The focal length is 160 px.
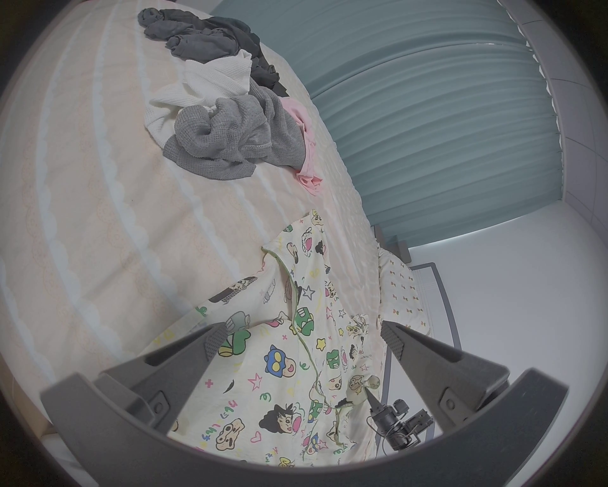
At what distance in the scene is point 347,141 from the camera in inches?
47.15

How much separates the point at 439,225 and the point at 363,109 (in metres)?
1.271

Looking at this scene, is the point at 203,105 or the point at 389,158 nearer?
the point at 203,105

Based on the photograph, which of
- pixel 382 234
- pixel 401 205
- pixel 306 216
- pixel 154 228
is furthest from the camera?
pixel 382 234

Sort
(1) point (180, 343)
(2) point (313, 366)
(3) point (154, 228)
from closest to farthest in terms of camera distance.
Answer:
(1) point (180, 343) → (3) point (154, 228) → (2) point (313, 366)

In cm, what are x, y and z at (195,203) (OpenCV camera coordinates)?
(-13.1, -4.9, 17.4)

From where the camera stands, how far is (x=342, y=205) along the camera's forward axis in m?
0.705

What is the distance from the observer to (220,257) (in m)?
0.189

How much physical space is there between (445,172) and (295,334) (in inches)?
64.24

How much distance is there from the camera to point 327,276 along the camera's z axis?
38.5 centimetres

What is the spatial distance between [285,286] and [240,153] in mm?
221

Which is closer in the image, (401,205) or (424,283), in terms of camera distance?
(424,283)

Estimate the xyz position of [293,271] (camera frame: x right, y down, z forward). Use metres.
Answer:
(-0.014, 0.044, 0.255)

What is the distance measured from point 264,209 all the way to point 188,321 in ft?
0.662

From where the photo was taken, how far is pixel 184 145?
139mm

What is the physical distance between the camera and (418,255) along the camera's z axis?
1.390 m

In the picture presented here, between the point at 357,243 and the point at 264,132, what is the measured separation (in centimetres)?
62.3

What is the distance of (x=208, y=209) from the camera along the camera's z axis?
18.8 centimetres

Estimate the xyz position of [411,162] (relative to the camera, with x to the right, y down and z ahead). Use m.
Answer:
(0.898, -0.668, 1.117)

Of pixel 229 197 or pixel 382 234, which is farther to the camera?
pixel 382 234

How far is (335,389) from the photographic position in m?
0.297

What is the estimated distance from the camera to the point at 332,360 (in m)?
0.317

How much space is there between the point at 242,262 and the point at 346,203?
26.32 inches
